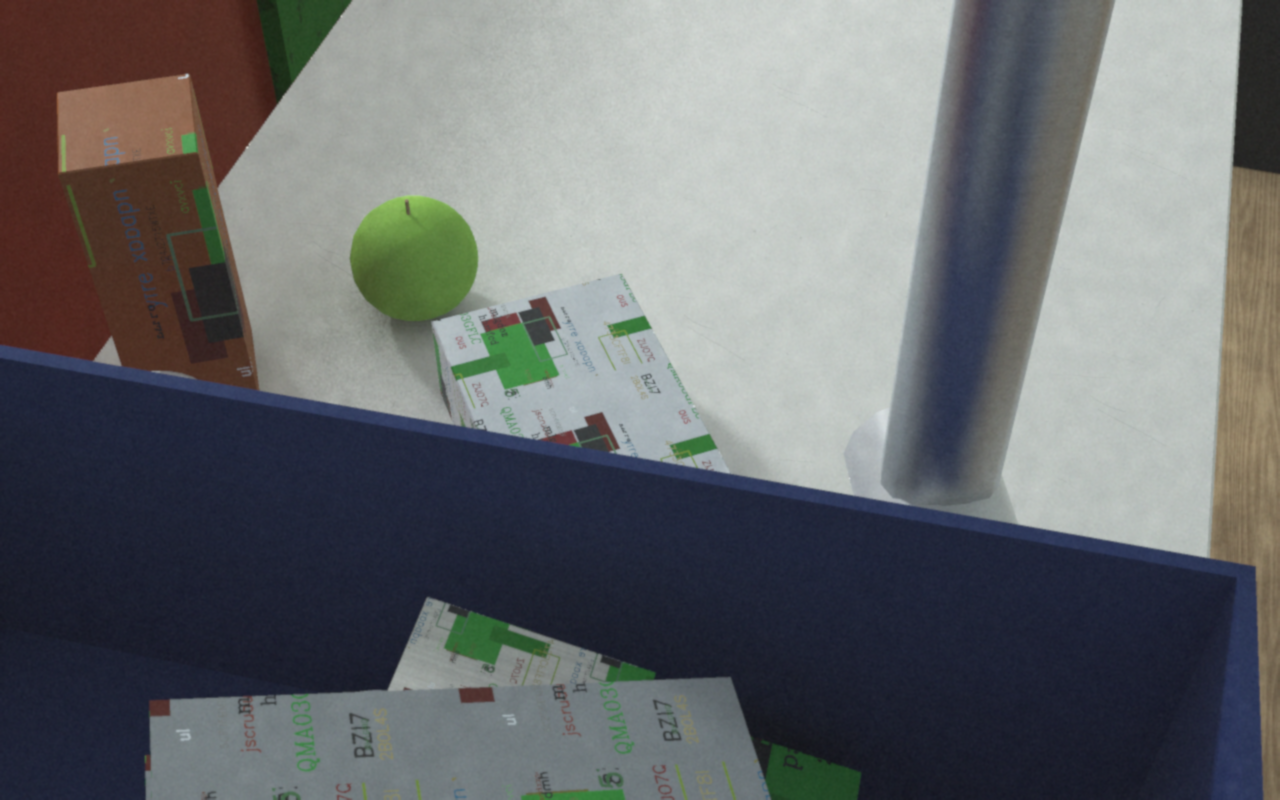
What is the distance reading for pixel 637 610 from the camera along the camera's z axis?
709 mm

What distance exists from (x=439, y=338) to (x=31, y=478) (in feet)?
0.819

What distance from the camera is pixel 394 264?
96.1 centimetres

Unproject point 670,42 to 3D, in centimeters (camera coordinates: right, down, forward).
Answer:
(2.3, -26.7, 121.6)

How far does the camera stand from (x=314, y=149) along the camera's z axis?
1128mm

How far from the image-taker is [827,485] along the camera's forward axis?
922mm

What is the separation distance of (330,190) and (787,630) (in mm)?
543

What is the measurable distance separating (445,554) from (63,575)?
0.217m

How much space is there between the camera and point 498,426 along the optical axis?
87.1cm

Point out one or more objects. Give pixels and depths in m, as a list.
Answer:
- box (155, 229): 0.847 m

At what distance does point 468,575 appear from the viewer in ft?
2.360

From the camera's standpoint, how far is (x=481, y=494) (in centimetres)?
67.4

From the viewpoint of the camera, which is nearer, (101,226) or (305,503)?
(305,503)

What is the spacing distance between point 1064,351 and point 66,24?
971mm

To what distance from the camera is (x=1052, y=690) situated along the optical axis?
2.238 ft

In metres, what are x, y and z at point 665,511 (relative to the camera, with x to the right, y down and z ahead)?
(0.010, 0.045, 0.655)

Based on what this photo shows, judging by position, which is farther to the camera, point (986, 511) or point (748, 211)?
point (748, 211)

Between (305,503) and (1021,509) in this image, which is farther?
(1021,509)
